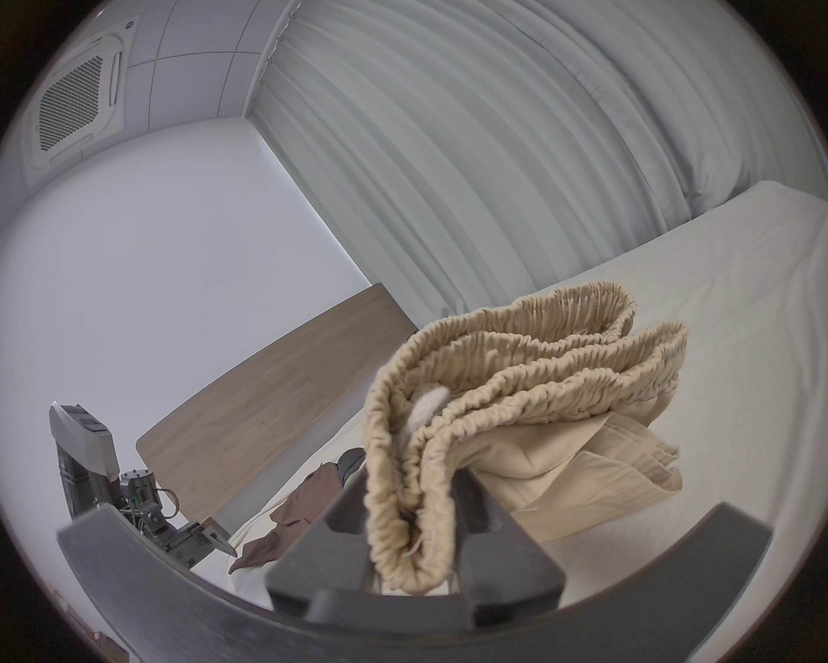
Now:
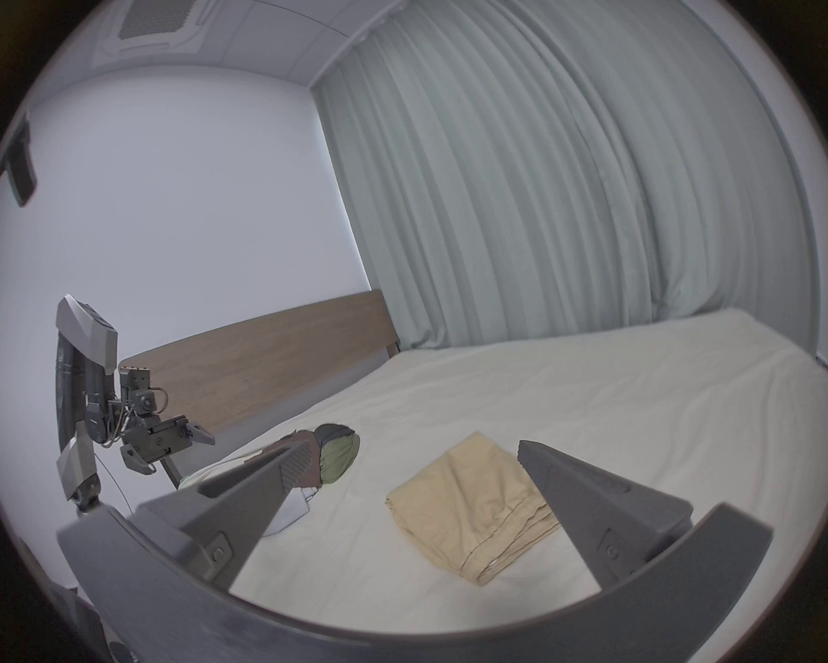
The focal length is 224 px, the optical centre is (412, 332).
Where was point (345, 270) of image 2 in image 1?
[336, 275]
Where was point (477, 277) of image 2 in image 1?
[477, 230]
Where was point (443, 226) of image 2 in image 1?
[421, 189]
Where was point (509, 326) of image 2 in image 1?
[533, 274]
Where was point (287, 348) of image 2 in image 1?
[297, 375]
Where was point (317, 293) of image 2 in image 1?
[314, 308]
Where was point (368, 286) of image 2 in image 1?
[366, 283]
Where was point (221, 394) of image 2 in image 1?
[241, 443]
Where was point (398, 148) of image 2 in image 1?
[345, 130]
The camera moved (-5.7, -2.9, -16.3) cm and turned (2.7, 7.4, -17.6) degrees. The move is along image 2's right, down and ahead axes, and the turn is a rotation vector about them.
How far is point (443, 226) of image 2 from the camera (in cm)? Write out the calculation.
In image 1: (421, 189)
Lens distortion: too large to triangulate
Depth by eye ≈ 119.1 cm
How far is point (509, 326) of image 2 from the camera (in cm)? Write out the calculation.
In image 1: (533, 274)
Lens distortion: too large to triangulate
Depth by eye ≈ 115.7 cm
